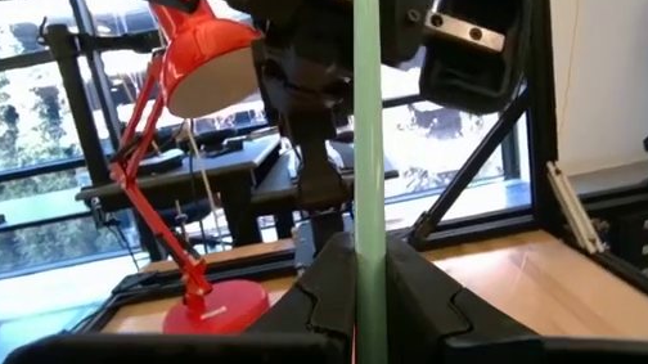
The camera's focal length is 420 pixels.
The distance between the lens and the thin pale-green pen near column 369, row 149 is 0.1 meters.
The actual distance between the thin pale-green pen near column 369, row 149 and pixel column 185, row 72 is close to 0.3 meters.
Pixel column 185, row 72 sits 0.4 meters from the camera.
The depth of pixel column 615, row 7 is 2.8 meters.
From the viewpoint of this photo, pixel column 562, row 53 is 2.9 meters away.
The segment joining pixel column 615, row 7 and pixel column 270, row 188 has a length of 3.1 meters.
